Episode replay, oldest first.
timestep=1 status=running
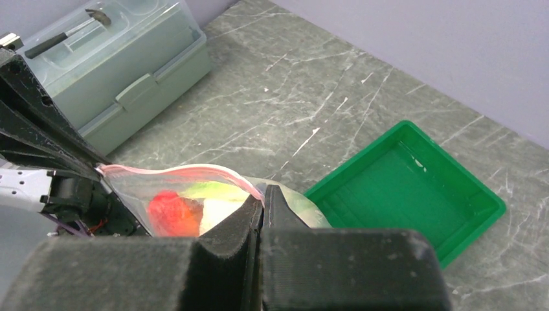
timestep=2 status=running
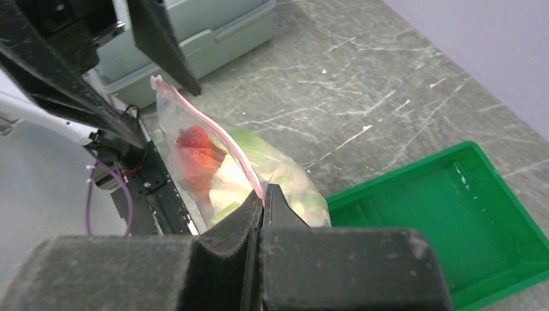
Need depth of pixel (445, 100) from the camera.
Looks like 63.4 cm.
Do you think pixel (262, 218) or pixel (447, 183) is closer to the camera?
It looks like pixel (262, 218) is nearer.
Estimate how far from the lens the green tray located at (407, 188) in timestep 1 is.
Estimated at 59.0 cm.
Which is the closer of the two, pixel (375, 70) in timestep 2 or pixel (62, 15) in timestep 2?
Pixel (62, 15) in timestep 2 is the nearer one.
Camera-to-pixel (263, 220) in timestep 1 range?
9.5 cm.
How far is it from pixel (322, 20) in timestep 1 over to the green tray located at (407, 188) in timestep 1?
Somewhere around 52.4 cm.
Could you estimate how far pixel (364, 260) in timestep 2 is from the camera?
3.2 cm or so.
